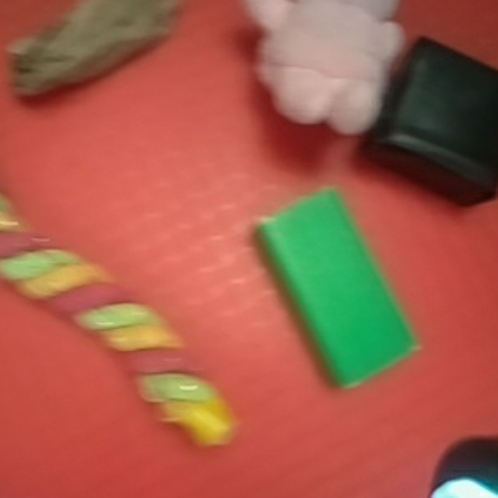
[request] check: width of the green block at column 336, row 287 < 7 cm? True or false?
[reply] true
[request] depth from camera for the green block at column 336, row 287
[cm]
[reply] Its depth is about 17.1 cm.
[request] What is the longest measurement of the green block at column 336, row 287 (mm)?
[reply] About 60 mm, I think.
